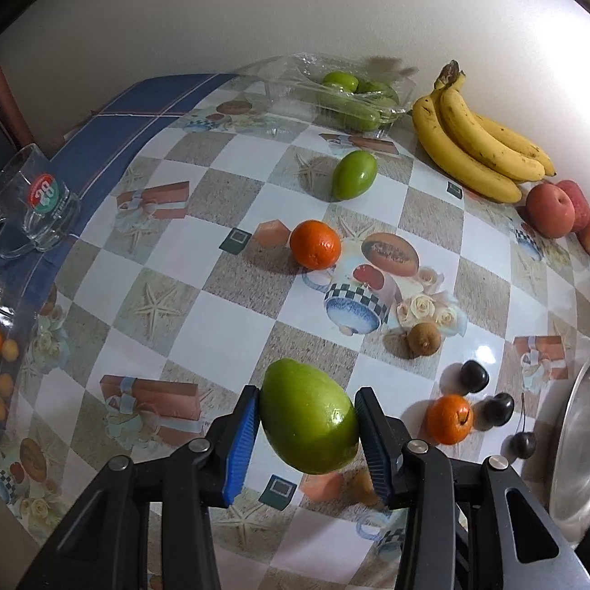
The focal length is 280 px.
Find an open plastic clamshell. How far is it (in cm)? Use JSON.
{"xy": [341, 98], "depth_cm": 24.0}
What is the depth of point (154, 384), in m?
0.19
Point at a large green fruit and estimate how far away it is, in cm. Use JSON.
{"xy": [308, 415], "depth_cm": 9.5}
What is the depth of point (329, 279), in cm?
22.2
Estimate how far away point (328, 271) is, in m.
0.22
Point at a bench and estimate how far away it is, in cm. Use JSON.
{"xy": [228, 327], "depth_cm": 20.7}
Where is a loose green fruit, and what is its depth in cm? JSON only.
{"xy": [353, 175], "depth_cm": 21.9}
